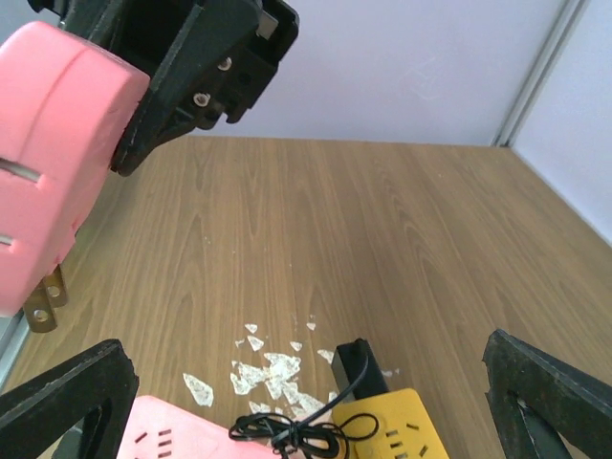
Prompt: From the hand camera, give the yellow block's vertical offset from the gripper centerline.
(A) down: 13.3 centimetres
(B) up: 13.3 centimetres
Response: A

Prompt: What lateral offset do the fingertips have to make up to be aligned with the yellow block?
(A) left: 5.8 centimetres
(B) right: 5.8 centimetres
Response: B

Prompt: Ignoring left-right and up-down, how far ahead of the fingers along the gripper's pointing direction is the yellow block?
(A) 4.6 centimetres
(B) 7.1 centimetres
(C) 2.9 centimetres
Response: B

